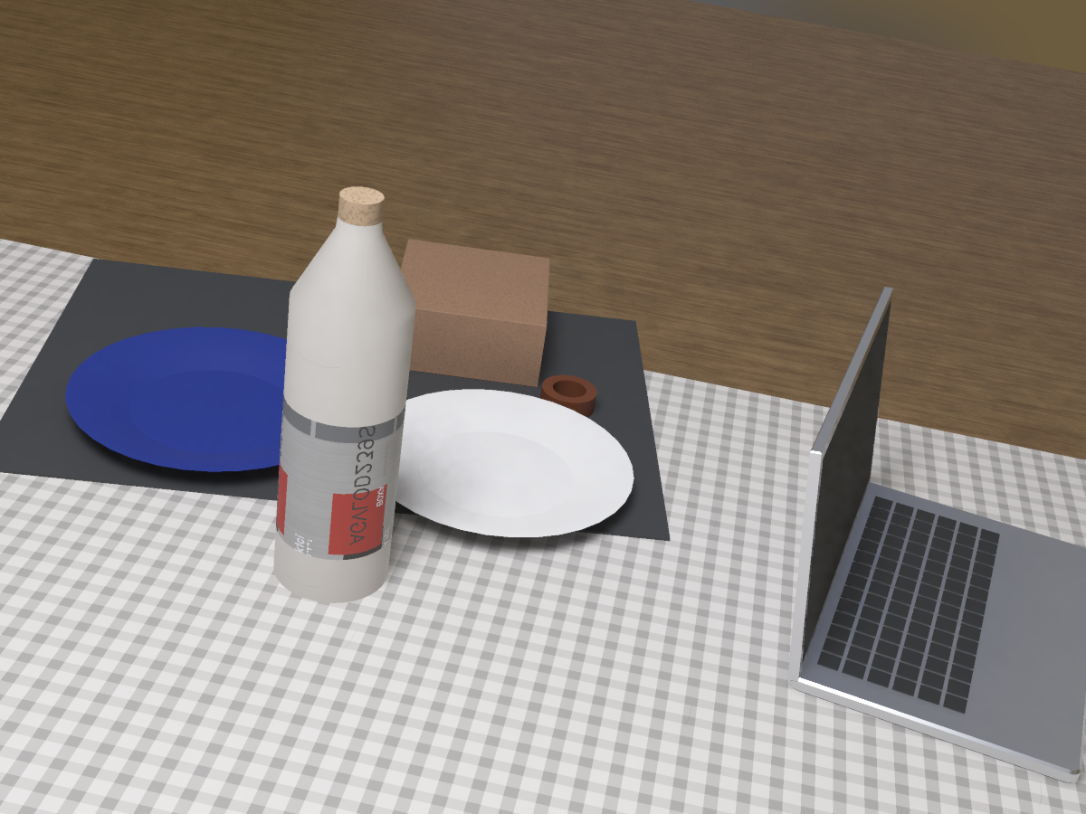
How far is the laptop at [934, 601] from where the picture was taken (m)? Leave out the unit. 1.22
How far does the box at [477, 312] lie from the point of view of this shot (m)? Leave out the unit. 1.43
Given 2 m, is the plate at [185, 398] nearer the camera than that? yep
Check if point [596, 534] is closer to camera than point [901, 410]. yep
Could you work out the distance between the plate at [185, 398] and the laptop at [934, 601] (m)? Leave out the unit. 0.67
Point [62, 487] vs point [425, 381]: is the first one nearer the camera? yep
